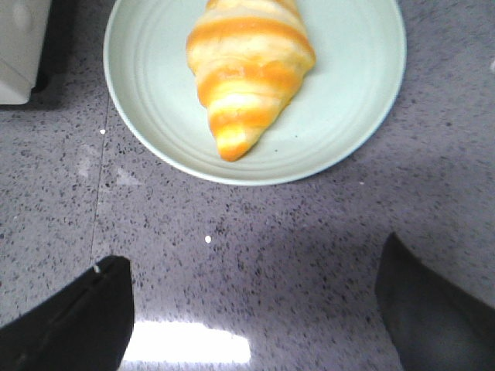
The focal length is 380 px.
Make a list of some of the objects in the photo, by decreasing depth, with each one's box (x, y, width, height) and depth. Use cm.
- light green plate: [104, 0, 302, 186]; 26.5 cm
- white box: [0, 0, 51, 104]; 23.2 cm
- croissant: [186, 0, 130, 162]; 22.6 cm

